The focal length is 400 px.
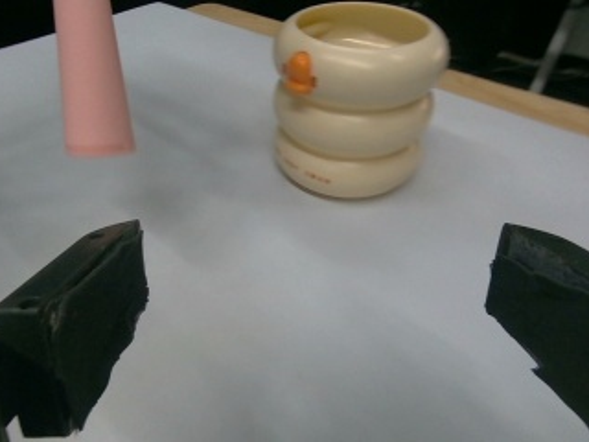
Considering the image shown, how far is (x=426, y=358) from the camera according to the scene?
0.628 feet

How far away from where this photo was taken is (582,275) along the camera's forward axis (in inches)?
2.74

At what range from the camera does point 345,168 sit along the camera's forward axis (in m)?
0.250

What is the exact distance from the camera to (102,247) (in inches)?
2.94

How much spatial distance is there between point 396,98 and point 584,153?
19.2cm

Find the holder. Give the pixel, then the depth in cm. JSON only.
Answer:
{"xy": [359, 96], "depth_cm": 21.5}

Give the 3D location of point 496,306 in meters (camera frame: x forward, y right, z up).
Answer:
(0.089, 0.044, -0.019)

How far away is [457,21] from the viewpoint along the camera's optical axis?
1662 millimetres

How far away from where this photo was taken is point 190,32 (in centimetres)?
48.9

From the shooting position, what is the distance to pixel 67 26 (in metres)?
0.162

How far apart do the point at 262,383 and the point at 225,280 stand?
0.062m

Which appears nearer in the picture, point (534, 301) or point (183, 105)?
point (534, 301)

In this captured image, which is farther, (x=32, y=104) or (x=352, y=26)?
(x=32, y=104)

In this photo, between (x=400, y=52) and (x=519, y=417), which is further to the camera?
(x=400, y=52)

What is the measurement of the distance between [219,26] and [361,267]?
0.409 metres

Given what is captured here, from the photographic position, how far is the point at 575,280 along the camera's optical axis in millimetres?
71

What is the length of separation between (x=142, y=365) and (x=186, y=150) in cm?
17.6

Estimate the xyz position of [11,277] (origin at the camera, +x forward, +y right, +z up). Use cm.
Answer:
(21.9, -16.1, -3.2)
